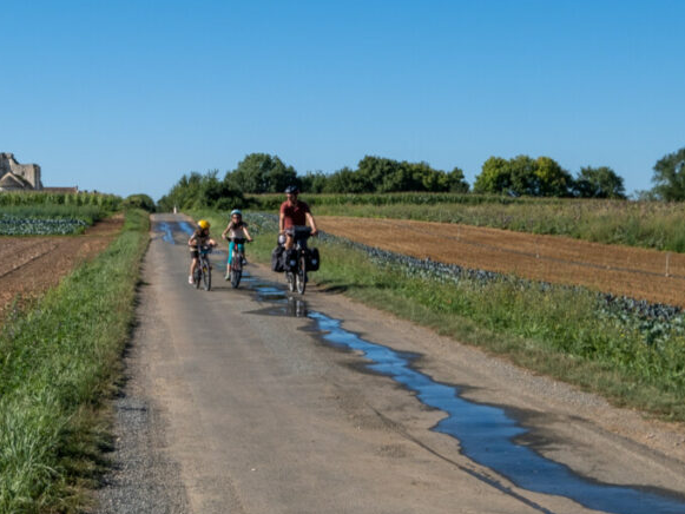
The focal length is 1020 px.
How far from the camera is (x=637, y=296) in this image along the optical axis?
2321 cm

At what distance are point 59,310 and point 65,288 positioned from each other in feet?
15.9

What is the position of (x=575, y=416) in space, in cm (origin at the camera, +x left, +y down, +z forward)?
(-211, 145, 953)

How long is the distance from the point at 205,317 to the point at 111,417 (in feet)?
26.4

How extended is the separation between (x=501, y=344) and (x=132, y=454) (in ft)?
22.8

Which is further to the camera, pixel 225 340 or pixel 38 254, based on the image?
pixel 38 254

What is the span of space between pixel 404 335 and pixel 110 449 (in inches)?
308

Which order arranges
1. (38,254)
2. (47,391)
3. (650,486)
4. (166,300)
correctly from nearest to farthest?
(650,486)
(47,391)
(166,300)
(38,254)

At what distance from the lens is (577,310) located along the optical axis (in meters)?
15.1

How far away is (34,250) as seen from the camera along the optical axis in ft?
144

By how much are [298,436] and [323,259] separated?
21074mm

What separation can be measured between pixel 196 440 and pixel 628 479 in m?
3.32

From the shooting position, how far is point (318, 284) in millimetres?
23357

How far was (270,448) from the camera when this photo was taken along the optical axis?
316 inches

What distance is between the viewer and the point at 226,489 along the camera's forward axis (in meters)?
6.84

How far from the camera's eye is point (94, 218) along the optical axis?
3029 inches

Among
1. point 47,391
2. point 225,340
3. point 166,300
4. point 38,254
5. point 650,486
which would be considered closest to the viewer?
point 650,486

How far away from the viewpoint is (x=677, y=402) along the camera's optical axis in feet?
32.5

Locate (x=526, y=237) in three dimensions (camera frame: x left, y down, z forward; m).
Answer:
(-9.03, -0.96, 51.63)

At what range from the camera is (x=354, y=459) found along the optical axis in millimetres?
7758

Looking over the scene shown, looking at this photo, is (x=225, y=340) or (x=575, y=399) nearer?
(x=575, y=399)

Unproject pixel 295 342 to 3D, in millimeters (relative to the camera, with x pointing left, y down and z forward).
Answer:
(657, 1184, 14159)
